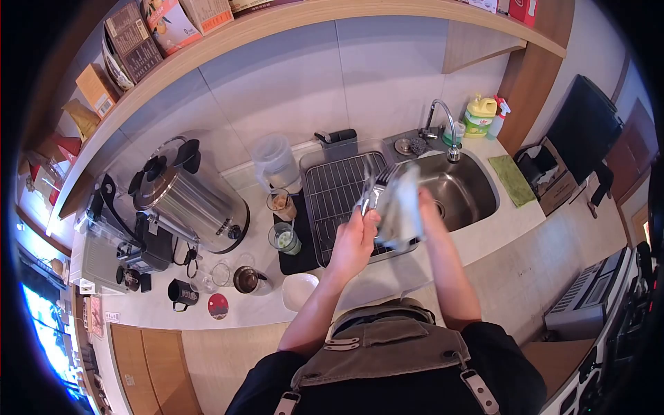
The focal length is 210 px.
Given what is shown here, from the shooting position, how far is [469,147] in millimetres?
824

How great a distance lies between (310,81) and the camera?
22.51 inches

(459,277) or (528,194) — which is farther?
(528,194)

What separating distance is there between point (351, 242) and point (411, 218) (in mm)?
113

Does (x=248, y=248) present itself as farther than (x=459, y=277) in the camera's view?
Yes

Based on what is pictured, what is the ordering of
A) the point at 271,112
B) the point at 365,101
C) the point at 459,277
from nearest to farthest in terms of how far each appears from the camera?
the point at 459,277 < the point at 271,112 < the point at 365,101

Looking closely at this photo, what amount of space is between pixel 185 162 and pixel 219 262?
0.449 meters

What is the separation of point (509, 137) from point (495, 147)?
416 millimetres

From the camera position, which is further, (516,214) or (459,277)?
(516,214)

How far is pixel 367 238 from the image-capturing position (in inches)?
14.06

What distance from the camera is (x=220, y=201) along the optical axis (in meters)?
0.633

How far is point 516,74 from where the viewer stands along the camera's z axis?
1.749ft

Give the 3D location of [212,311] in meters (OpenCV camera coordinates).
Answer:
(-0.478, 0.382, 0.623)

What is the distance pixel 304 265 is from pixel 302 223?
146 millimetres

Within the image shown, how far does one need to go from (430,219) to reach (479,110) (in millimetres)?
712

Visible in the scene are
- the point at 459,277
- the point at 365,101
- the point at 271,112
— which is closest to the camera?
the point at 459,277

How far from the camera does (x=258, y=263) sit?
0.692 m

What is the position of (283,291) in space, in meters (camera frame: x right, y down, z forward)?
(-0.182, 0.261, 0.623)

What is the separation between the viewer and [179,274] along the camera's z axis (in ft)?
2.216

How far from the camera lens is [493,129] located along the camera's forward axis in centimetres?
79.0

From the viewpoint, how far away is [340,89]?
2.037 feet

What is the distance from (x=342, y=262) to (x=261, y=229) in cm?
49.6

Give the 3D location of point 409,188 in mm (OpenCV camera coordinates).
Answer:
(114, -34, 339)
